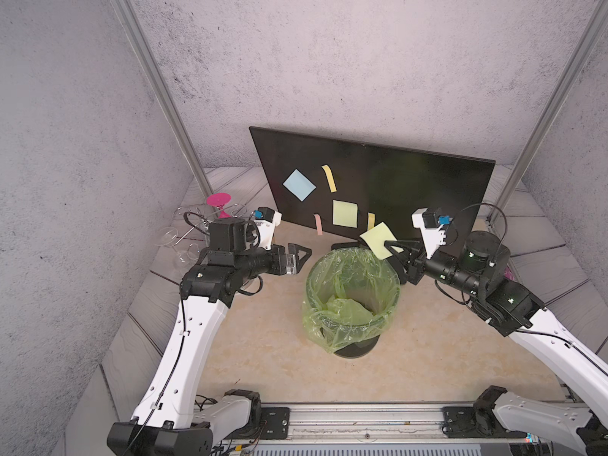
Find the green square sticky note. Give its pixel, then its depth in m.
(345, 213), 0.829 m
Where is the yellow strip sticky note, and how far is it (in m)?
(332, 186), 0.772 m
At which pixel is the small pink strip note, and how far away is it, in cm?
(319, 226), 93.2 cm
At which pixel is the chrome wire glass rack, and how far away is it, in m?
(189, 233), 0.802 m
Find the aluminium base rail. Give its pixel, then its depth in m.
(283, 423), 0.740 m
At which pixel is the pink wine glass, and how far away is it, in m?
(219, 199), 0.910 m
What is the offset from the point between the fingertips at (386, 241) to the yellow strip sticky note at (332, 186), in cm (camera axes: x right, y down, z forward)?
-12.1, -14.9, 14.8
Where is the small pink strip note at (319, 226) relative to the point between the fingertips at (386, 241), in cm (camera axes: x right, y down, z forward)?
-16.9, -4.7, 30.7
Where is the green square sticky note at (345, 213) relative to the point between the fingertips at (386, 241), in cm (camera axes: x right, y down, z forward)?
-8.7, -8.0, 20.4
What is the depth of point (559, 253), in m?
0.898
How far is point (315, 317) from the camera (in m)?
0.655
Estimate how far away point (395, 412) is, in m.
0.768
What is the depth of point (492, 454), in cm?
70.7
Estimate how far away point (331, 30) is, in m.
0.759
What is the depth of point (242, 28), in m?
0.757
